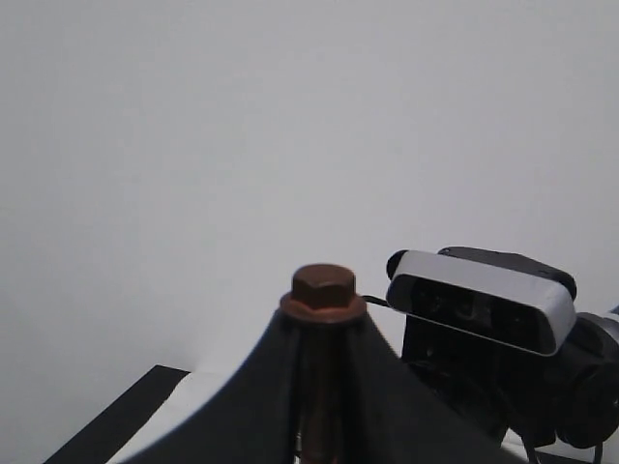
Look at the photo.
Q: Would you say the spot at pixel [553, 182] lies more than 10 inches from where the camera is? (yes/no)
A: yes
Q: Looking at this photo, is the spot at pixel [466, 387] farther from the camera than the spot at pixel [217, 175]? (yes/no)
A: no
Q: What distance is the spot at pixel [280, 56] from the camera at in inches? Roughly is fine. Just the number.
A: 24
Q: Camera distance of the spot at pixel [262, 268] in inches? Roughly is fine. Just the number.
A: 28
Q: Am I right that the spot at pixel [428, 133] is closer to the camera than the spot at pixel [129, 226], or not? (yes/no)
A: yes
